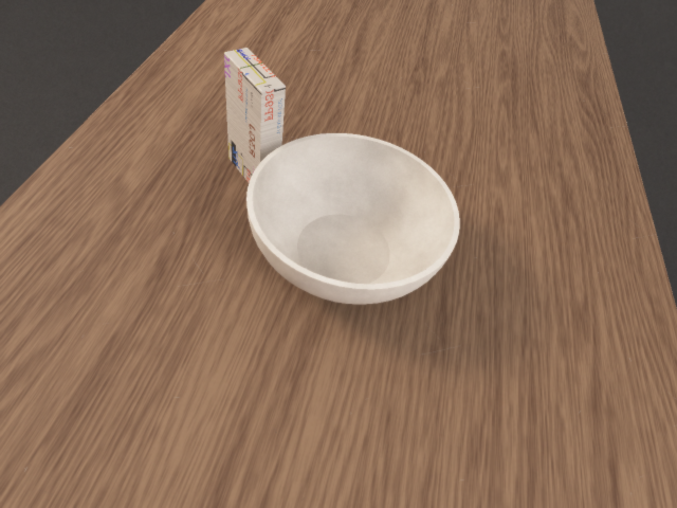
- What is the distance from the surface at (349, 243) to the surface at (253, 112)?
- 126 millimetres
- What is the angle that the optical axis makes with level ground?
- 50°
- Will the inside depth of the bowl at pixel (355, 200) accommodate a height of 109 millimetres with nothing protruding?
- no
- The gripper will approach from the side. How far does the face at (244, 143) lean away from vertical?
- 0°
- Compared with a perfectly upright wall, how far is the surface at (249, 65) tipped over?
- 90°
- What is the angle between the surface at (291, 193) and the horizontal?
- 49°
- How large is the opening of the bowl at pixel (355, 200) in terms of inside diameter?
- 146 millimetres
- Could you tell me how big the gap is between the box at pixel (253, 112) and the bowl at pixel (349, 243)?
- 8 millimetres
